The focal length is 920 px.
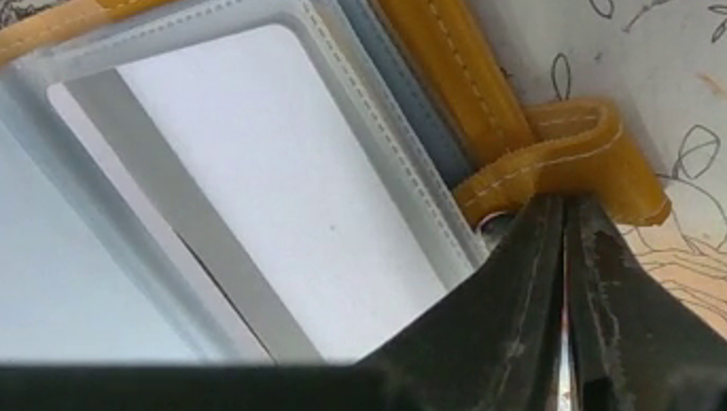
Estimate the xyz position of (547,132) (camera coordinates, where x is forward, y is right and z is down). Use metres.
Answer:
(0.141, 0.029, -0.011)

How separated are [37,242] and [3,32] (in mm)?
43

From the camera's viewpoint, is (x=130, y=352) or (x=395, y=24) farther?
(x=130, y=352)

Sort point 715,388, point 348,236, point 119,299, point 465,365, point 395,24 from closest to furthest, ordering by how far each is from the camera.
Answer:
1. point 715,388
2. point 465,365
3. point 395,24
4. point 348,236
5. point 119,299

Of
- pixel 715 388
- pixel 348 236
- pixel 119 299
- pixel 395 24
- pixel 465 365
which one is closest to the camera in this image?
pixel 715 388

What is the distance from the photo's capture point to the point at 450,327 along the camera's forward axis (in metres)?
0.091

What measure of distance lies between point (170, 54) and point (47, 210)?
0.057 meters

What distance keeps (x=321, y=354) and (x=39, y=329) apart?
0.070 metres

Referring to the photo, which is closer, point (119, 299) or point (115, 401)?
point (115, 401)

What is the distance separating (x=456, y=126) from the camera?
5.53 inches

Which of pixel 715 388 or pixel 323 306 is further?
pixel 323 306

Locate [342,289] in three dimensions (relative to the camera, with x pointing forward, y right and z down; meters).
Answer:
(0.164, -0.003, 0.014)

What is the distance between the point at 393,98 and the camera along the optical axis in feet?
0.444

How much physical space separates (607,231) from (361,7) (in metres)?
0.046

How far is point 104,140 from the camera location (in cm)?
16.5

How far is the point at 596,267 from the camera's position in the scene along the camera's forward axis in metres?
0.106

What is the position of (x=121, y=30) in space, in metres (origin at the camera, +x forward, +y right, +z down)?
(0.150, -0.036, -0.027)

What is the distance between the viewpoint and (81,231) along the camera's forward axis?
189 millimetres

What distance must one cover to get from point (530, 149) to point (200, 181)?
56 mm

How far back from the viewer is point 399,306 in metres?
0.161

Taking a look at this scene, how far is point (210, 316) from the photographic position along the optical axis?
188 millimetres

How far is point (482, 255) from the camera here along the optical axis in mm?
147

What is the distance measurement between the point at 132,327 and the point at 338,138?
8.3cm
